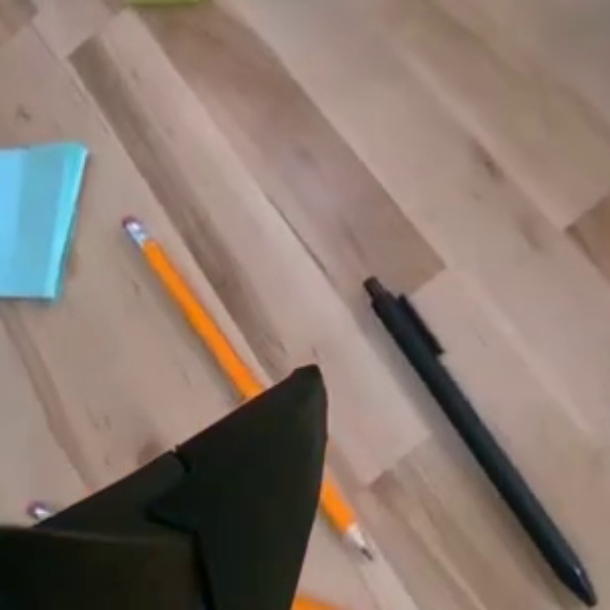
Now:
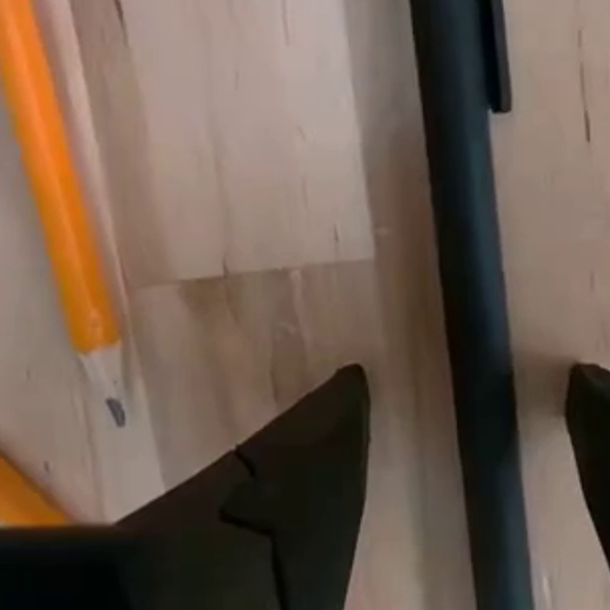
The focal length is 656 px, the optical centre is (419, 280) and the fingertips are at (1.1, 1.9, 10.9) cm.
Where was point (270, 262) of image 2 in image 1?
[397, 458]
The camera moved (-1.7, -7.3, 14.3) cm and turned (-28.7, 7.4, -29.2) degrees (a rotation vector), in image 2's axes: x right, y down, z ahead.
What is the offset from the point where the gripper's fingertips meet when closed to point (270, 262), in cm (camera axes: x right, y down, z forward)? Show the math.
Match in image 1: (397, 458)
Lens distortion: small
Without the rotation = (397, 458) rotated by (28.7, -7.4, 29.2) degrees = (312, 80)
Parallax in y = 80 - 262 = -182 px
Pixels from centre = 80 - 280 = -200 px
Depth = (focal length · move down - pixels from centre · move ahead) / parallax = (656 · (-7.3) - (-200) · 14.3) / (-182) = (-4788.8 - (-2860)) / (-182) = -1928.8 / (-182) = 10.6 cm
Right of the camera = (x - centre x) · depth / focal length = (270 - 419) · 10.6 / 656 = -2.4 cm
Down from the camera = (y - centre y) · depth / focal length = (262 - 280) · 10.6 / 656 = -0.3 cm
From the fingertips = (right, down, depth) - fingertips = (-2.4, -0.3, 10.6) - (1.1, 1.9, 10.9) = (-3.5, -2.2, -0.3) cm
Is that point where the fingertips would close? no
